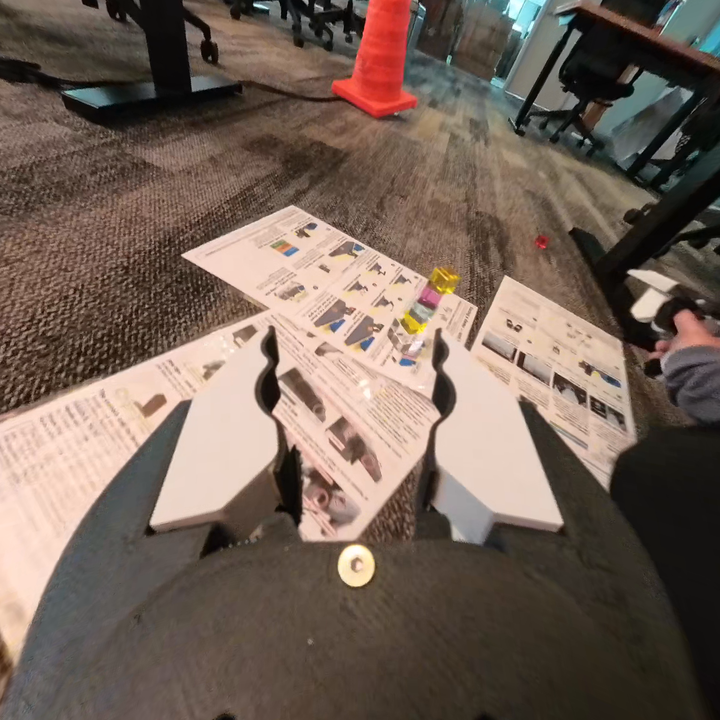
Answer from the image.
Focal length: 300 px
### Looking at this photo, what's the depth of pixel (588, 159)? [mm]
2459

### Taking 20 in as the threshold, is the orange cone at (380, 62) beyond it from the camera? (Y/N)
Y

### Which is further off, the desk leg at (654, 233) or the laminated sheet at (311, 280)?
desk leg

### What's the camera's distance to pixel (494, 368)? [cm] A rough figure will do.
48

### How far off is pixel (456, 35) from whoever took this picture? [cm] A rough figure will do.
474

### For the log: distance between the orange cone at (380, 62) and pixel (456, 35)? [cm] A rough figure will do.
541

